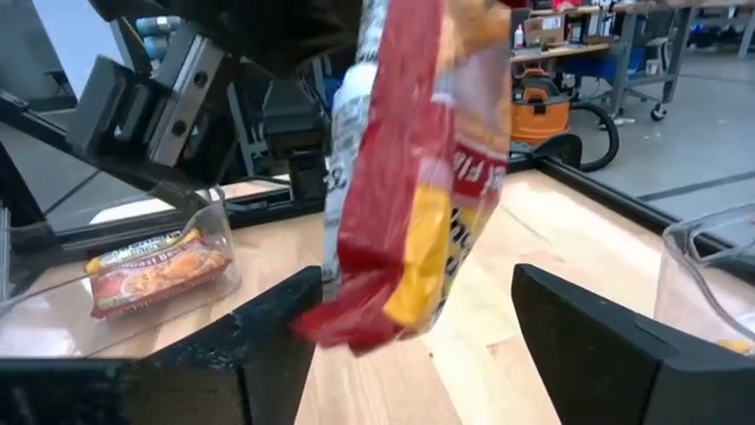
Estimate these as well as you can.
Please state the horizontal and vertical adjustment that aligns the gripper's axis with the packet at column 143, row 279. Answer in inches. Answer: left 8.8 in, down 4.6 in
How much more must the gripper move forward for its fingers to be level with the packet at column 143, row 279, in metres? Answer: about 0.201 m
